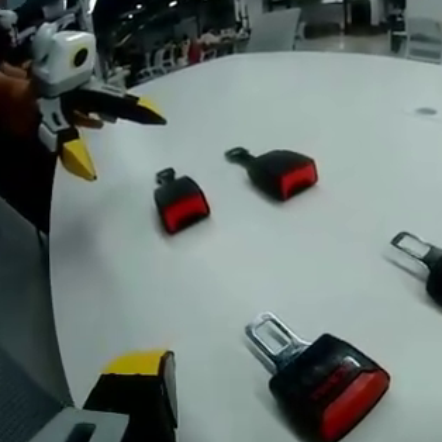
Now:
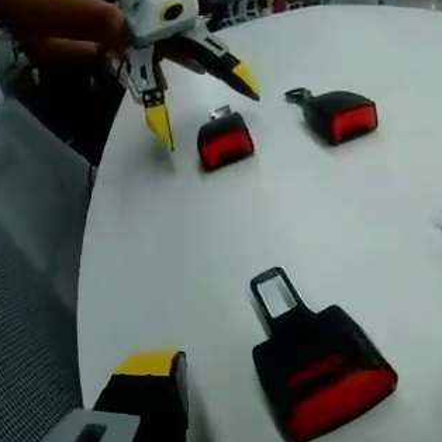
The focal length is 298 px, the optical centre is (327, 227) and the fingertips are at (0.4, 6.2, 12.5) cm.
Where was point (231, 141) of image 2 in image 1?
[188, 205]
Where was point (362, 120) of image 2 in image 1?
[304, 176]
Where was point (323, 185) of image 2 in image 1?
[278, 237]
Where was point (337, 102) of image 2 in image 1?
[280, 161]
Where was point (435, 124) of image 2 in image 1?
[365, 170]
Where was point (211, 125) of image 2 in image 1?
[164, 192]
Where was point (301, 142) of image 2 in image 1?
[251, 200]
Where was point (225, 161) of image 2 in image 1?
[184, 224]
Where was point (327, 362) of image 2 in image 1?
[336, 375]
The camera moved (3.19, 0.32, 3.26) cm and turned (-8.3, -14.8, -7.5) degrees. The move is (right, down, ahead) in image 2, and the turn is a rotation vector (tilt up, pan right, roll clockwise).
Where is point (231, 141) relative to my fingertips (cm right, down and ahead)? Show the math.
Match in image 1: (188, 205)
Lens distortion: too large to triangulate
Depth ≈ 25.7 cm
Right of the camera ≈ -8.9 cm
Down from the camera ≈ -8.0 cm
From the fingertips = (right, down, depth) - fingertips = (-8.9, -8.0, 25.7) - (0.4, 6.2, 12.5) = (-9.3, -14.2, 13.2) cm
If I closed now, would that point be between the fingertips? no
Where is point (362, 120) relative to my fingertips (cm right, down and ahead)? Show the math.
Match in image 1: (304, 176)
Lens distortion: too large to triangulate
Depth ≈ 26.1 cm
Right of the camera ≈ 3.2 cm
Down from the camera ≈ -9.9 cm
From the fingertips = (right, down, depth) - fingertips = (3.2, -9.9, 26.1) - (0.4, 6.2, 12.5) = (2.8, -16.1, 13.6) cm
If I closed now, would that point be between the fingertips? no
